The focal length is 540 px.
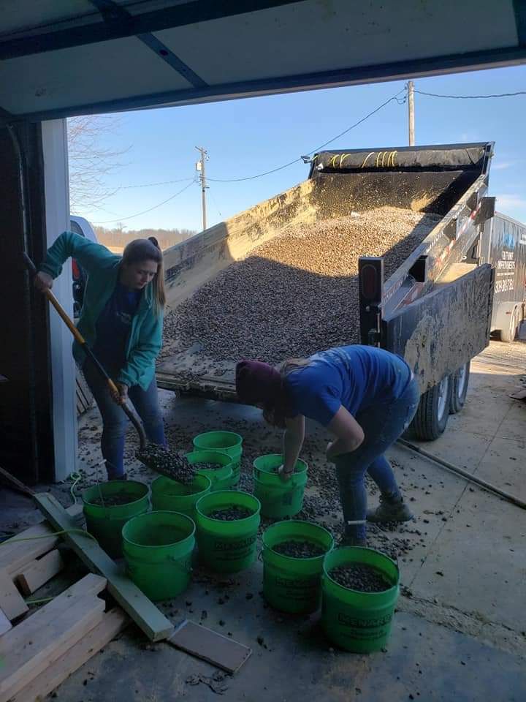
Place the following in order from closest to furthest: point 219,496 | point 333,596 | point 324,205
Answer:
point 333,596 < point 219,496 < point 324,205

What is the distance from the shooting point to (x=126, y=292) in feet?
10.8

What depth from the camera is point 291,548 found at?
9.09 feet

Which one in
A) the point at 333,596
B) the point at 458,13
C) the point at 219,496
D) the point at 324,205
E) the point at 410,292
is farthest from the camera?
the point at 324,205

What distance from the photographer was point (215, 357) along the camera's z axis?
470 cm

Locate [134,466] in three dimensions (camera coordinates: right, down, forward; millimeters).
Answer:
(-1041, 929, 4336)

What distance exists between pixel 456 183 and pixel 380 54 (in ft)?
16.1

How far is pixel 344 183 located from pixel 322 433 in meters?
3.89

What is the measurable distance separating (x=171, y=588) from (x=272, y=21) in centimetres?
257

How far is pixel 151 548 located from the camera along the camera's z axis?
8.28 ft

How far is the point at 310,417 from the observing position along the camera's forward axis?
2453mm

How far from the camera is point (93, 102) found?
10.2 ft

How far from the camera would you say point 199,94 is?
2834 millimetres

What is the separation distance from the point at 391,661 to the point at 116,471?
2035 millimetres

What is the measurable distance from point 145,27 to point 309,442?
11.4ft

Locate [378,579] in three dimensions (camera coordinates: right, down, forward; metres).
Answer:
(0.55, 1.07, 2.53)

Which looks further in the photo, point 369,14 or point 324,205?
point 324,205

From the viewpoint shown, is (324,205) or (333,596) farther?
(324,205)

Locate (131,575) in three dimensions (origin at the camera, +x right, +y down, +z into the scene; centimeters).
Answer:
(-64, 110, 262)

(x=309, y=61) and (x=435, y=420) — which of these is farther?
(x=435, y=420)

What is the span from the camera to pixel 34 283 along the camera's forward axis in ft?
11.2

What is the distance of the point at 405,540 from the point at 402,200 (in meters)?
5.07

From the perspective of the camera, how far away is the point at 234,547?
284 cm
